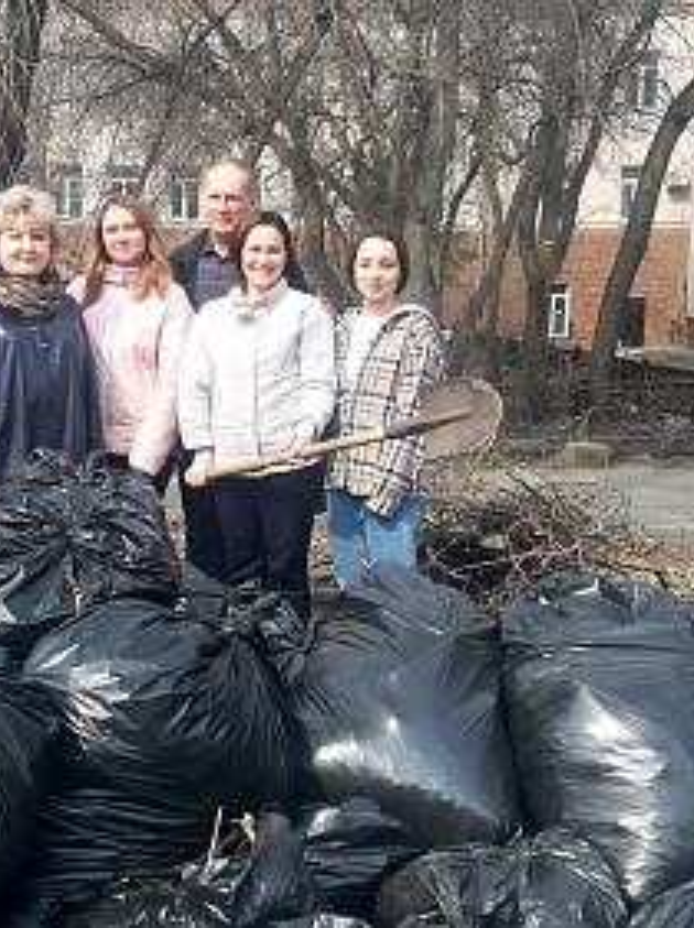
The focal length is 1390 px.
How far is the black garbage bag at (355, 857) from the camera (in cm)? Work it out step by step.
Opposite edges: (303, 849), (423, 849)
True size ≈ 21.9 cm
Size in pixels = 423 − 303 = 120 px
Distance from the camera = focal length × true size / size in pixels = 1390 × 21.9 / 120 = 253.7 cm
